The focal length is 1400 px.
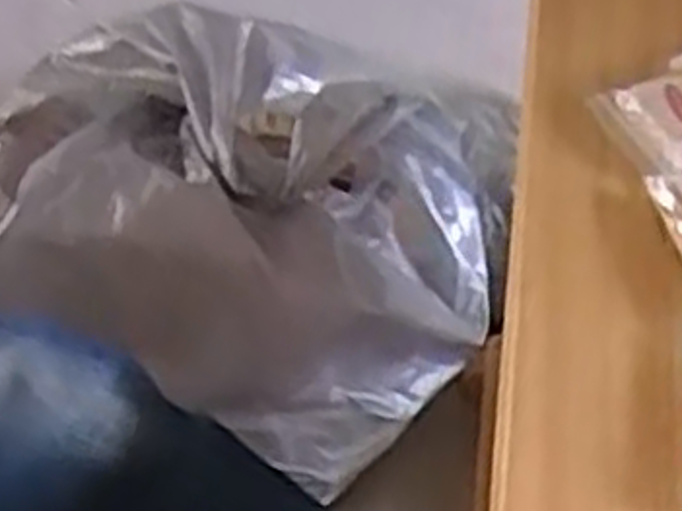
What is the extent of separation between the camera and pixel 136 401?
625 millimetres

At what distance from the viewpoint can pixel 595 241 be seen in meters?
0.672

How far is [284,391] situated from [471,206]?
0.972ft

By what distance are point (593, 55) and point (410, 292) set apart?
1.376 feet

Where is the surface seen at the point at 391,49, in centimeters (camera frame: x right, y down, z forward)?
(6.5, -26.5, 182.6)

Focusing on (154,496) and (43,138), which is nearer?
(154,496)

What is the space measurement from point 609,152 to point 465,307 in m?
0.504

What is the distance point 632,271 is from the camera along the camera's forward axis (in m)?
0.656

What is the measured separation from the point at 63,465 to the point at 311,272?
1.386ft

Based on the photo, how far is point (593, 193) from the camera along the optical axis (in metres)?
0.686

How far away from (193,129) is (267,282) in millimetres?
147

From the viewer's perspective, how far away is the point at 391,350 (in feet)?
3.645

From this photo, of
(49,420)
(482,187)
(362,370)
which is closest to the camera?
(49,420)

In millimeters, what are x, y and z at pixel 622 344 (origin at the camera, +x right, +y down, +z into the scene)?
(124, 40, 618)

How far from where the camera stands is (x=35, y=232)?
3.254ft

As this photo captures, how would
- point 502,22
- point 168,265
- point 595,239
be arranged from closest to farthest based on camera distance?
point 595,239, point 168,265, point 502,22

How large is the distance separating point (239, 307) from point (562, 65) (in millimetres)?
347

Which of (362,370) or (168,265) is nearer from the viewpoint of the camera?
(168,265)

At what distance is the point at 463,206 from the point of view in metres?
1.240

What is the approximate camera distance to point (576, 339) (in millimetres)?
629

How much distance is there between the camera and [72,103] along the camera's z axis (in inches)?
45.89

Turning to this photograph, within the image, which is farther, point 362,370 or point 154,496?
point 362,370

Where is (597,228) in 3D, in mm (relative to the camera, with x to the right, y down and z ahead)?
(123, -13, 677)
